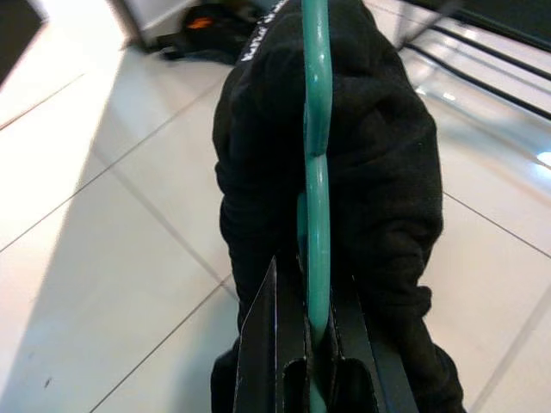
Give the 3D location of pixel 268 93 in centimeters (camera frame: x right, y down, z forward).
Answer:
(-0.2, -2.7, 9.0)

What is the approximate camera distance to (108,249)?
893mm

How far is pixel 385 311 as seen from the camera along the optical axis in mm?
86

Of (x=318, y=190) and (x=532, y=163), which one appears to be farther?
(x=532, y=163)

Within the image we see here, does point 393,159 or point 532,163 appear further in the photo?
point 532,163

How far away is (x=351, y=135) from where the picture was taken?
0.093 meters

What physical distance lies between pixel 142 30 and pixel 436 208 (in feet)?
4.515

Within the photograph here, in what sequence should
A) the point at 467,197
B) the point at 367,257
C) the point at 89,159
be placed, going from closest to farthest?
the point at 367,257, the point at 467,197, the point at 89,159

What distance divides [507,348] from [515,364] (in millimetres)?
25

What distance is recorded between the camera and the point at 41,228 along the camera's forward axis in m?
0.968

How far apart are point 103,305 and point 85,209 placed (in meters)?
0.303

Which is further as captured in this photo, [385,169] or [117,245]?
[117,245]

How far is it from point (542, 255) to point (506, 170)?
0.208 metres

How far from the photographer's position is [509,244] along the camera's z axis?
0.701 m

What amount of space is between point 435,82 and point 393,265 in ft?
3.422

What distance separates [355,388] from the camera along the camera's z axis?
63 mm

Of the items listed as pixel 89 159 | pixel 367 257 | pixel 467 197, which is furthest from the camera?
pixel 89 159

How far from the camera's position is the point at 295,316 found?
7.0 centimetres

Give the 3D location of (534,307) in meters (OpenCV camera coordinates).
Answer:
(0.477, 0.204, 0.634)

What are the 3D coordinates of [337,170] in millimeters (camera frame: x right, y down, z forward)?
(17, -7, 95)

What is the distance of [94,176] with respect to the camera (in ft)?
3.424

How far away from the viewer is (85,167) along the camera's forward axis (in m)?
1.075

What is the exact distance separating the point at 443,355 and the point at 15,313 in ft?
3.420
